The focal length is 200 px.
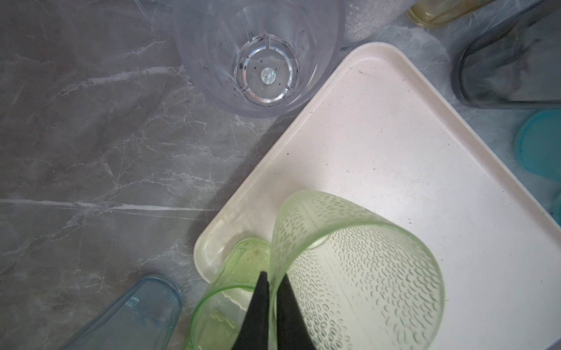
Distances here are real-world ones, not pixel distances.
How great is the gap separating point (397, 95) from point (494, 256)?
190 millimetres

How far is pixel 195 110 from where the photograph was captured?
19.0cm

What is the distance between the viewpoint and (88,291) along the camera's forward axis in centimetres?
22.7

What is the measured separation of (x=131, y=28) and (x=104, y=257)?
0.223 metres

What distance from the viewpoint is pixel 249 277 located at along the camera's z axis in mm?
136

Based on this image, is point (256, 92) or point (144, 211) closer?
point (256, 92)

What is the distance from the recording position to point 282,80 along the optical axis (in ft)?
0.600

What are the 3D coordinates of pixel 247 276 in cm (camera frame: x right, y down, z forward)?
(-1.8, 6.8, 13.7)

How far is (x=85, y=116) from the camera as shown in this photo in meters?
0.194

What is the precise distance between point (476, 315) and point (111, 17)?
467mm

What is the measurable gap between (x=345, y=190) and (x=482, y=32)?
176mm

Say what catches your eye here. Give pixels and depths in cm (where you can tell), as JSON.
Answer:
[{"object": "tray", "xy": [379, 145], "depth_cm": 18.8}, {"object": "dimpled green glass", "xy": [358, 272]}]

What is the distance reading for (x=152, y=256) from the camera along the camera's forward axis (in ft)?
0.712

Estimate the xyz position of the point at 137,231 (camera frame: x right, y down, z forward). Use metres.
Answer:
(-0.147, 0.061, 0.213)

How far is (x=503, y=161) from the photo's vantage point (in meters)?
0.191

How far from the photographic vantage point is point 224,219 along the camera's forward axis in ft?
0.661
